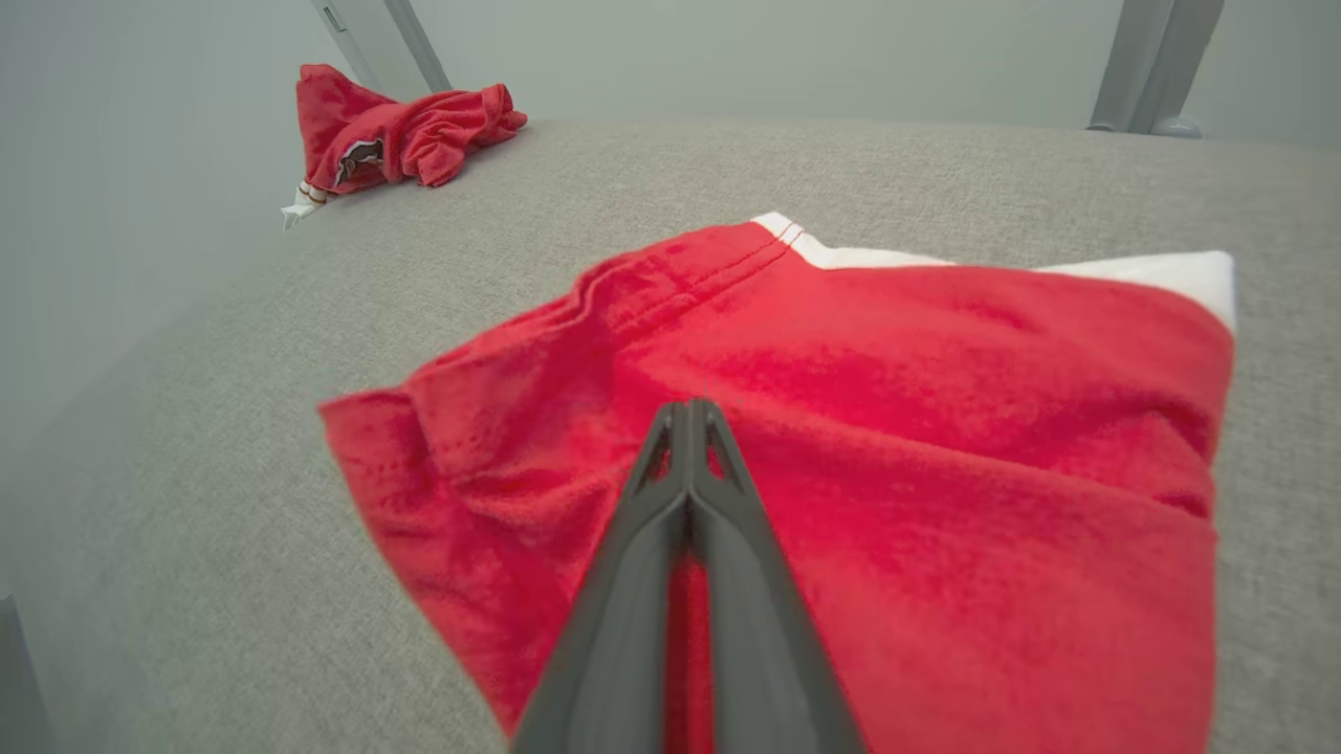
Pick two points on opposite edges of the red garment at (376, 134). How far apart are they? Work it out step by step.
Physical size ≈ 13.6 cm
Opposite edges: (299, 126), (486, 146)
Apparent size = √((486 - 299)² + (146 - 126)²) = 188 px
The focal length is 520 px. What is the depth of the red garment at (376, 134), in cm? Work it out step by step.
Distance = focal length · physical size / apparent size = 520 · 13.6 / 188 = 37.6 cm
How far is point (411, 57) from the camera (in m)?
0.90
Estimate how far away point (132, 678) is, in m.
0.18
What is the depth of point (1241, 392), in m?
0.14
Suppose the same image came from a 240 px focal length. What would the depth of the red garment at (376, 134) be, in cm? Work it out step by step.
Distance = focal length · physical size / apparent size = 240 · 13.6 / 188 = 17.4 cm
